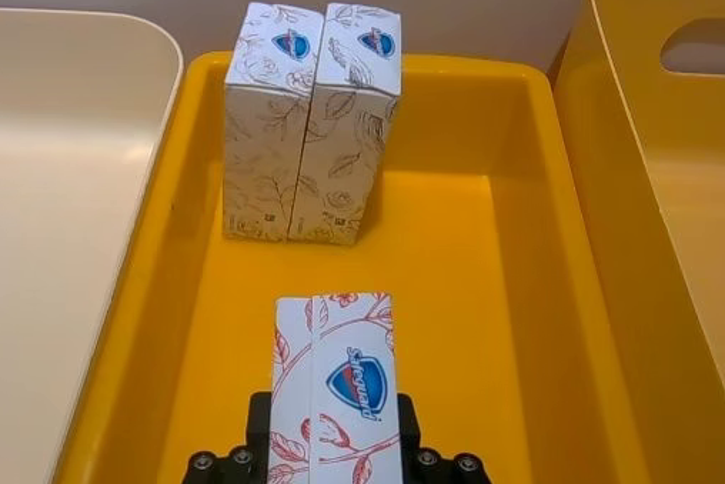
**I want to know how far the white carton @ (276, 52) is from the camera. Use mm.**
The camera sees the white carton @ (276, 52) at a depth of 232 mm.

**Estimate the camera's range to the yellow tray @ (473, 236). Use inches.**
Relative to the camera, the yellow tray @ (473, 236) sits at a depth of 12.2 in.

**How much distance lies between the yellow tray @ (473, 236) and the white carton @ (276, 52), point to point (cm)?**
The white carton @ (276, 52) lies at a distance from the yellow tray @ (473, 236) of about 14.7 cm.

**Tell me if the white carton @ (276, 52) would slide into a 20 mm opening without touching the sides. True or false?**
False

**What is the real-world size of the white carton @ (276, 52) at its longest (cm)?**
Along its longest axis, the white carton @ (276, 52) measures 10.9 cm.

